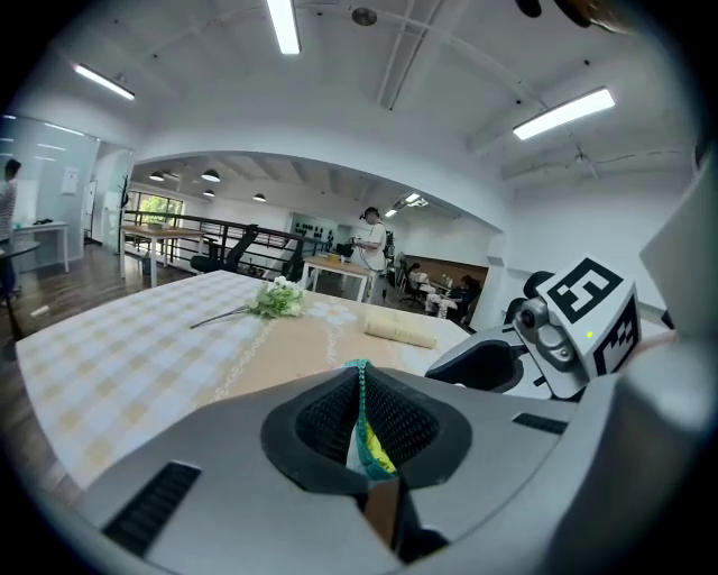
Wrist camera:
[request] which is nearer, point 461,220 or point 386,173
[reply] point 386,173
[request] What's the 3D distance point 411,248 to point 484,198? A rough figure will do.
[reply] 10 ft
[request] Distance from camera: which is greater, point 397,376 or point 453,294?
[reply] point 453,294
